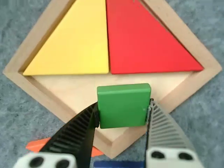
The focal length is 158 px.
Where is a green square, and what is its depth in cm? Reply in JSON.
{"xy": [123, 104], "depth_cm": 11.4}
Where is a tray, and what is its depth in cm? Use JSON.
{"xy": [14, 73], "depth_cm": 12.6}
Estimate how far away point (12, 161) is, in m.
0.17
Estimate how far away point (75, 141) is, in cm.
8.7
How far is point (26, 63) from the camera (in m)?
0.12
